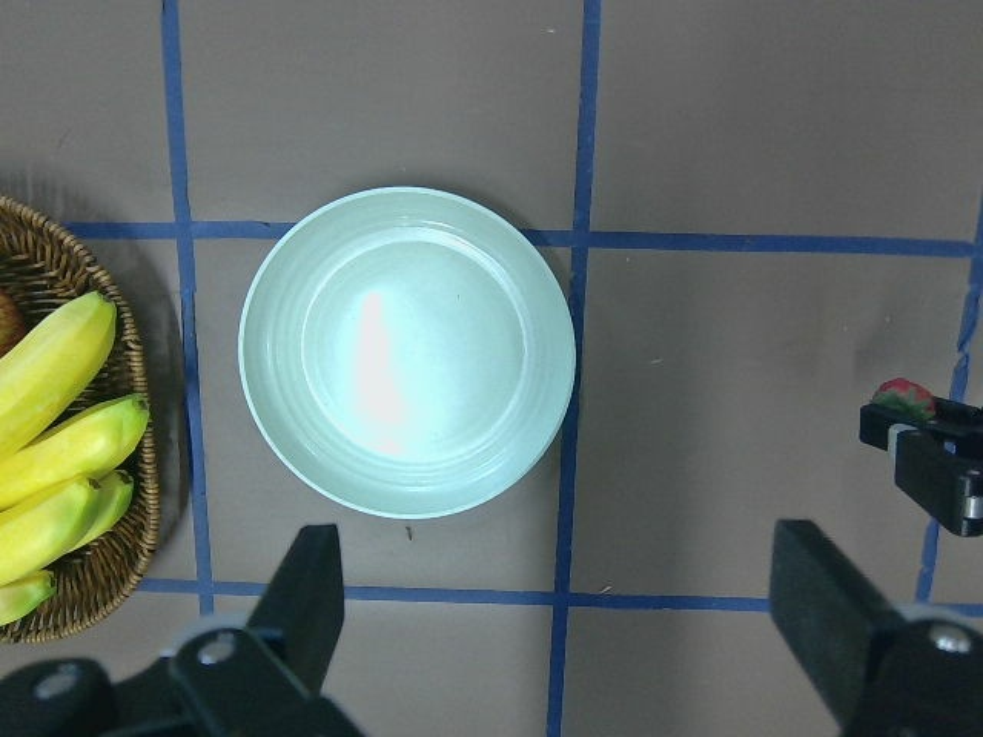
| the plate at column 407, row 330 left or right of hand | left |
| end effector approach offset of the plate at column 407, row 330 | 28.0cm |
